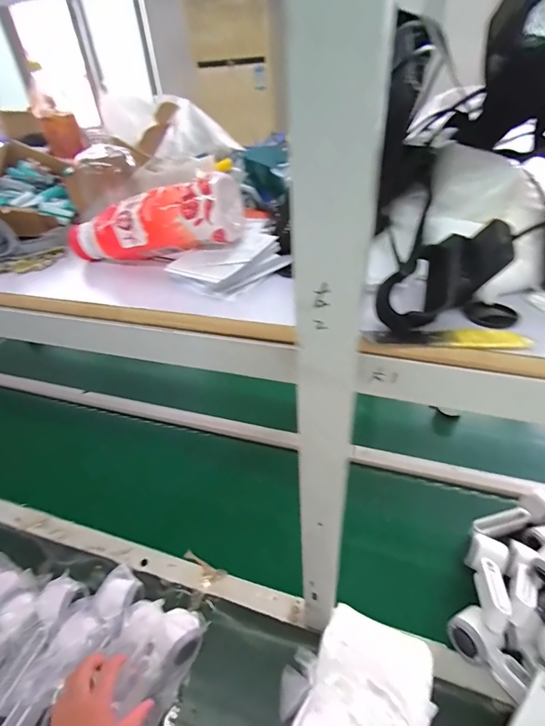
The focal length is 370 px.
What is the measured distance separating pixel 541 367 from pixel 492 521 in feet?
1.843

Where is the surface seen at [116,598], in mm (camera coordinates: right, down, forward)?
(-249, 377, 594)

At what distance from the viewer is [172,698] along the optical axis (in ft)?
1.747

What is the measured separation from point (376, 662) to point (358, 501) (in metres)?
0.294

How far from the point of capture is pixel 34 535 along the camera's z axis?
2.441ft

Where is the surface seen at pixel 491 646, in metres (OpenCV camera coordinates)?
(0.311, 0.403, 0.527)

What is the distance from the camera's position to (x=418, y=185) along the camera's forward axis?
0.369m

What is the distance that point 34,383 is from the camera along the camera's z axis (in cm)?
111.5

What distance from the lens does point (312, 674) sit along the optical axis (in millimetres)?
514

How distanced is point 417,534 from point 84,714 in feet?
1.866

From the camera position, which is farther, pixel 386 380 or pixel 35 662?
pixel 35 662

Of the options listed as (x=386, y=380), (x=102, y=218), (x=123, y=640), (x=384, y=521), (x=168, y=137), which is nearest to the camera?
(x=386, y=380)

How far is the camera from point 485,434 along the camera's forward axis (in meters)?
0.887

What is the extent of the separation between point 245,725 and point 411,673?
0.242 meters

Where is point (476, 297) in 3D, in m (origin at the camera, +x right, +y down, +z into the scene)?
(0.167, -0.054, 0.304)

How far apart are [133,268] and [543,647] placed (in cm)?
72.2

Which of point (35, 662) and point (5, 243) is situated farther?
point (35, 662)

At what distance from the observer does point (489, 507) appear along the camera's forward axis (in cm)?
70.1

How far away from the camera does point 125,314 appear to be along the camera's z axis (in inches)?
13.21

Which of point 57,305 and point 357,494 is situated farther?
point 357,494

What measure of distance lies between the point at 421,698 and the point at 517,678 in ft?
0.463

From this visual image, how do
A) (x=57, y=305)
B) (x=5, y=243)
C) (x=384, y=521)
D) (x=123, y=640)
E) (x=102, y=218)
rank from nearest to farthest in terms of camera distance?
(x=57, y=305) → (x=102, y=218) → (x=5, y=243) → (x=123, y=640) → (x=384, y=521)

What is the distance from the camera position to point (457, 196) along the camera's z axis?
1.110ft
